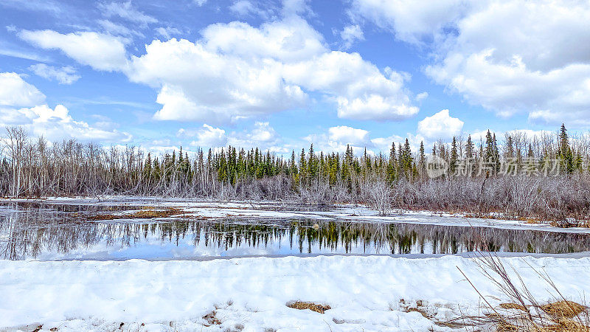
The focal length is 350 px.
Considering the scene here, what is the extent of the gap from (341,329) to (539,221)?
67.4 ft

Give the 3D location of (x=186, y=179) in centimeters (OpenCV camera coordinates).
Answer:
(-1802, 226, 5762)

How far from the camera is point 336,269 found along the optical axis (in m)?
7.54

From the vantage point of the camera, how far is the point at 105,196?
132 ft

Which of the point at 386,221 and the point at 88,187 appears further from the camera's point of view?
the point at 88,187

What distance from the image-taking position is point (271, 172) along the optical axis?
72312 millimetres

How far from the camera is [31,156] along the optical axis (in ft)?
154

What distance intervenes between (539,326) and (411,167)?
64.3 m

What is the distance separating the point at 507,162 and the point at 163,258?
62.0 metres

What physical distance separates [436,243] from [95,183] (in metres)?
48.0

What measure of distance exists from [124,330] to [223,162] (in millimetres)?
69427

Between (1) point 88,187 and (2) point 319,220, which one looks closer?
(2) point 319,220

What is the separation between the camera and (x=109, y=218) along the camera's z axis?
1859 centimetres

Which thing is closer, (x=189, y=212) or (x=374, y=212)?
(x=189, y=212)

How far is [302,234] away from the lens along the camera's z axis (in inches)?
592

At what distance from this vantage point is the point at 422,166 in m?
66.3

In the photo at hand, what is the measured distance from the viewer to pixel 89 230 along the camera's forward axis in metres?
14.2

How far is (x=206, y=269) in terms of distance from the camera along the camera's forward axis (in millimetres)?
7176

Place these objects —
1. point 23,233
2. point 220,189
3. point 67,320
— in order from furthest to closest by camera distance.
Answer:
point 220,189, point 23,233, point 67,320

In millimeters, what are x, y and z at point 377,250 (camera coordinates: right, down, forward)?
(2767, 2841, 11703)

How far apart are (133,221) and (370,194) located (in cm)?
2259

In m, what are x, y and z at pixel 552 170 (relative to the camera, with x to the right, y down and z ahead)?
(32.28, 0.60, 43.56)

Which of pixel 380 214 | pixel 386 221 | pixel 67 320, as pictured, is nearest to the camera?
pixel 67 320
